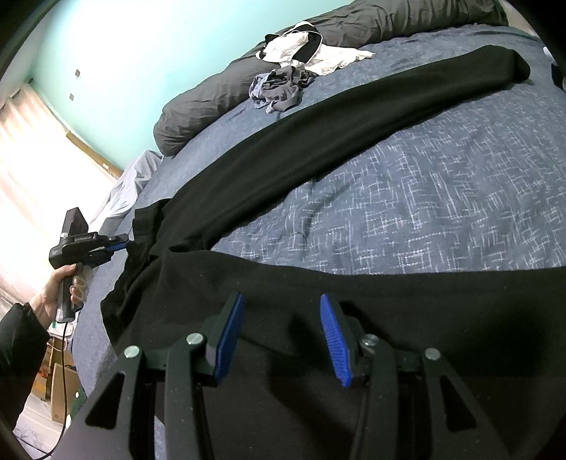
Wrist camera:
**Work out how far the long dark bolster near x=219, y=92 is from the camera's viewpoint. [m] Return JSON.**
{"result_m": 0.711}

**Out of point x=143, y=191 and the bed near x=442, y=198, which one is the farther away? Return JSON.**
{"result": "point x=143, y=191"}

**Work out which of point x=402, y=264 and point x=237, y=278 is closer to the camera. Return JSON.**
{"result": "point x=402, y=264"}

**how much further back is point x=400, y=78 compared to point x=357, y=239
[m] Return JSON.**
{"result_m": 0.050}

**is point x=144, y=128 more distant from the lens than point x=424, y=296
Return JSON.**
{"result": true}

